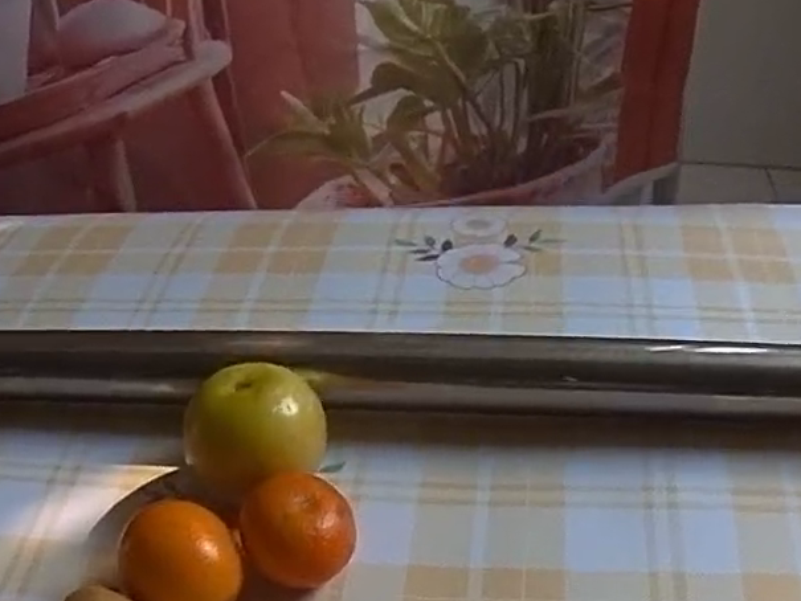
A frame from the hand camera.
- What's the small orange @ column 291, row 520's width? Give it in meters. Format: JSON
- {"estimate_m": 0.034}
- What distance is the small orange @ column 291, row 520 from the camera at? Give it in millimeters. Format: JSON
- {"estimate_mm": 290}
